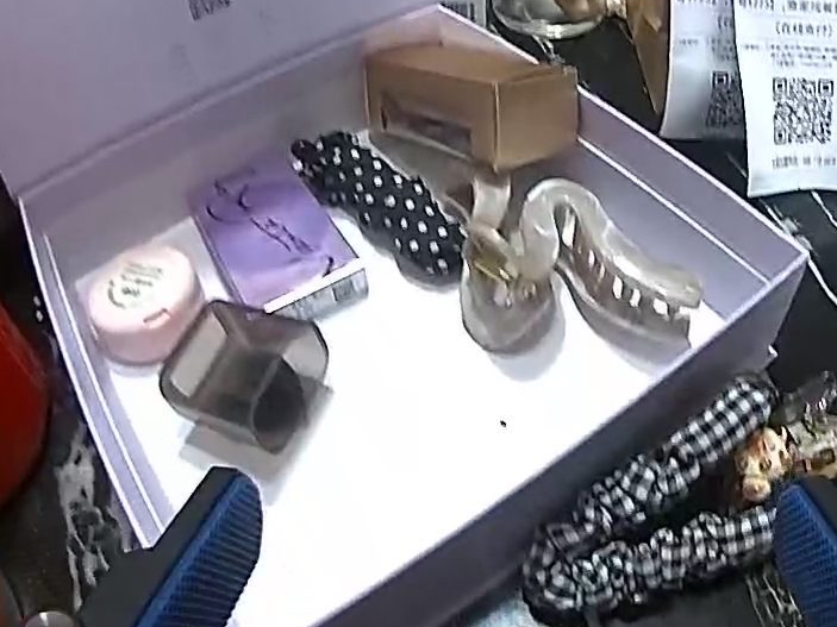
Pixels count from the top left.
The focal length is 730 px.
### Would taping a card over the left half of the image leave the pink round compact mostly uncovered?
no

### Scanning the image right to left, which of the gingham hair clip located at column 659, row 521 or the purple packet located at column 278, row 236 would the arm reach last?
the purple packet

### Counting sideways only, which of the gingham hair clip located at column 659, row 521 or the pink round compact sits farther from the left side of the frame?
the gingham hair clip

